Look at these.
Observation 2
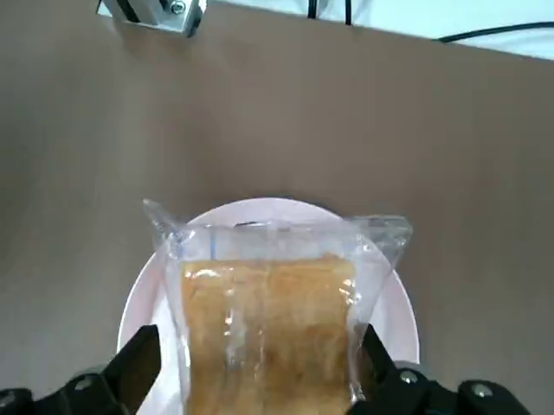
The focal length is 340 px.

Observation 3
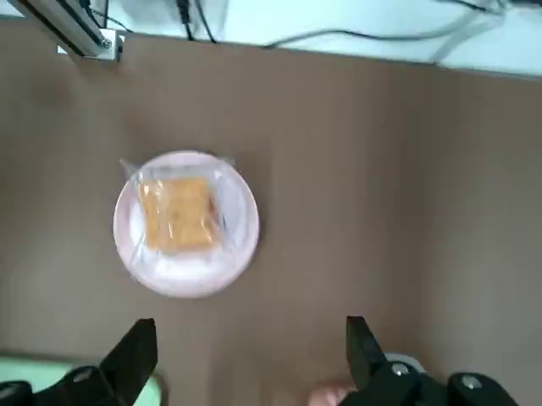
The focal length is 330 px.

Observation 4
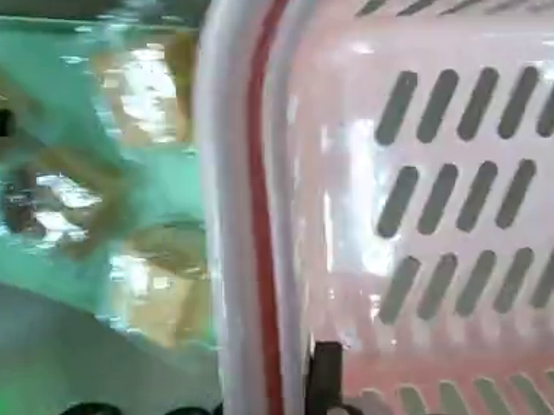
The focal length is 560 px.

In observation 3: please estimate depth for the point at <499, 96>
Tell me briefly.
I'd estimate 470 millimeters.
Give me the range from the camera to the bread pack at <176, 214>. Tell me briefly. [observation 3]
Depth: 349 millimeters.
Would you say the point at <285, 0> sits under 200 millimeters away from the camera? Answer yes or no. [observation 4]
yes
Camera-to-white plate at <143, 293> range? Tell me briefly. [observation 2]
About 218 millimeters.
